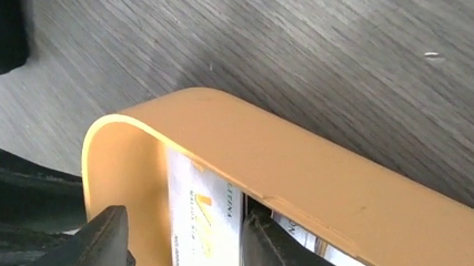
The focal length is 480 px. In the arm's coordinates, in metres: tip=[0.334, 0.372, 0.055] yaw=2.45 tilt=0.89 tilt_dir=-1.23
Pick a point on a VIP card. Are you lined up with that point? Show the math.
VIP card: at (204, 253)
Going straight down, the gripper lands at: (208, 202)
Error right in the image ≈ -0.003 m
Error up in the image ≈ -0.025 m
Image right, in the arm's axes = (cos(yaw), sin(yaw)) = (cos(2.45), sin(2.45)) = (-0.770, 0.638)
Image up, in the arm's axes = (-sin(yaw), cos(yaw)) = (-0.638, -0.770)
Move = error right * image right + error up * image up = -0.003 * (-0.770, 0.638) + (-0.025) * (-0.638, -0.770) = (0.018, 0.017) m
Target = tip + move = (0.334, 0.372) + (0.018, 0.017) = (0.352, 0.389) m
Length of the move = sqrt(0.018^2 + 0.017^2) = 0.025 m
Lined up (within 0.02 m)? 0.025 >= 0.02, so no
